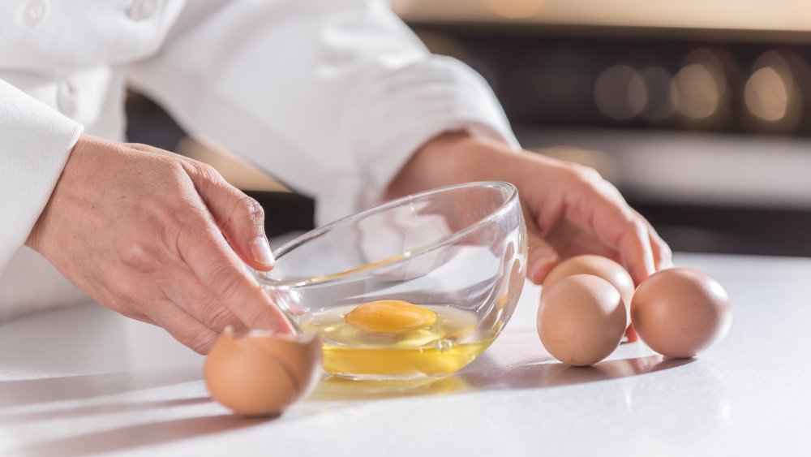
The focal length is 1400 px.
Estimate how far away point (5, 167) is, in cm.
67.4
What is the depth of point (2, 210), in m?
0.676
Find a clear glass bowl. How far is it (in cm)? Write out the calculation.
Position in the image: (408, 269)
Opposite edges: (289, 318), (525, 245)
Size in pixels = √((525 - 289)² + (318 - 245)²) = 247 px
True size ≈ 11.4 cm
Depth = focal length × true size / size in pixels = 1400 × 11.4 / 247 = 64.6 cm
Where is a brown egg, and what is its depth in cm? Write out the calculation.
Position in the image: (262, 371)
Opposite edges: (204, 377), (320, 364)
Size in pixels = √((320 - 204)² + (377 - 364)²) = 117 px
True size ≈ 4.9 cm
Depth = focal length × true size / size in pixels = 1400 × 4.9 / 117 = 58.6 cm
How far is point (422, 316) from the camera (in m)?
0.642
